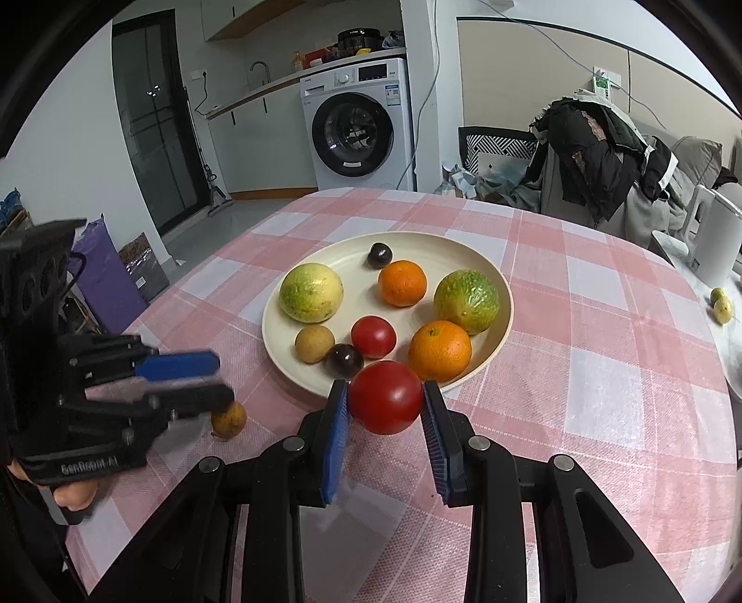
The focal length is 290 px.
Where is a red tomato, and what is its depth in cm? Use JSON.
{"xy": [385, 394], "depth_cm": 10.7}
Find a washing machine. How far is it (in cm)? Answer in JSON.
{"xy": [356, 107], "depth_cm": 112.4}
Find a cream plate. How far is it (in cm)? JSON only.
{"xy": [439, 256], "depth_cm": 27.0}
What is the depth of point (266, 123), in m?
1.487
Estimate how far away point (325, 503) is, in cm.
6.7
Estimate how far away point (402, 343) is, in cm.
21.1
